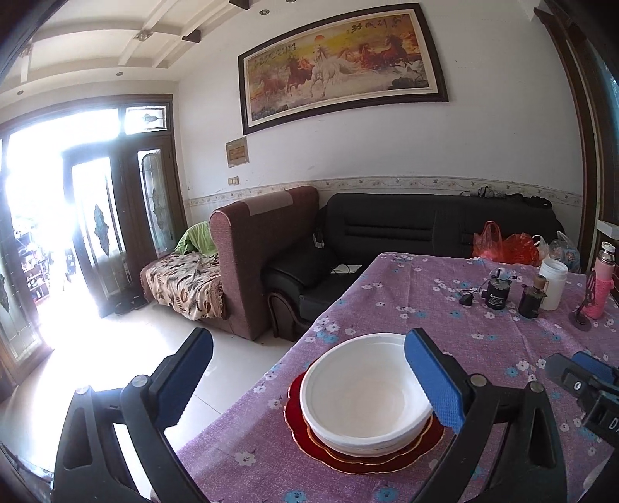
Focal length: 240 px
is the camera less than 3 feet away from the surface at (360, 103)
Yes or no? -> No
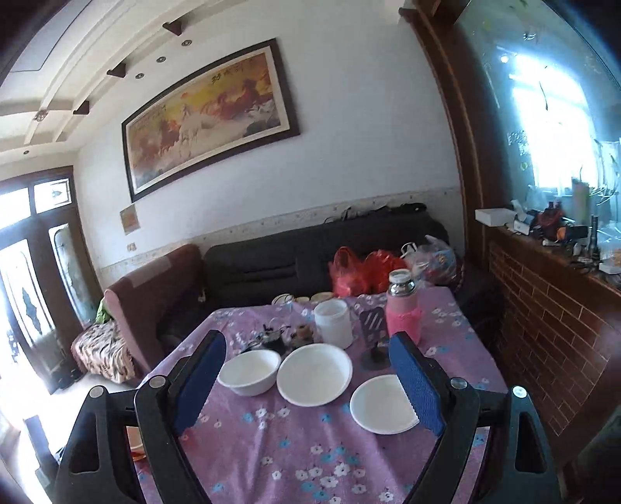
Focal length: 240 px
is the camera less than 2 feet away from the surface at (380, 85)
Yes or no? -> No
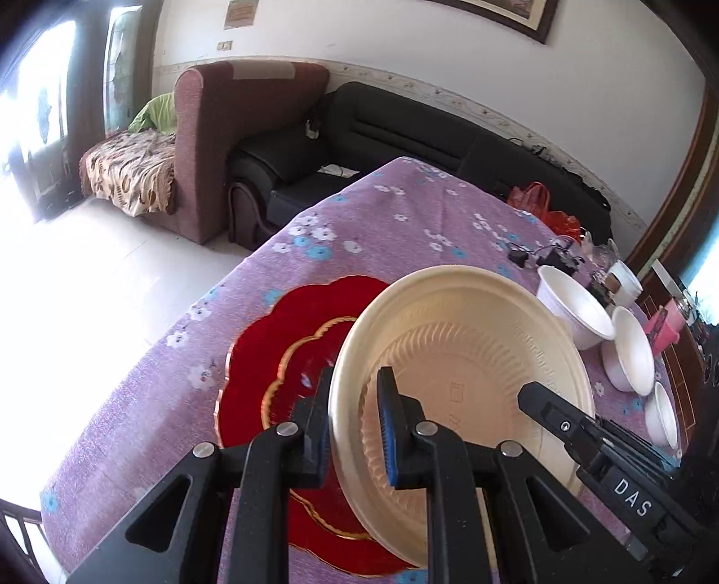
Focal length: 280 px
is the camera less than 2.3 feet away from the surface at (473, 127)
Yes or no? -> No
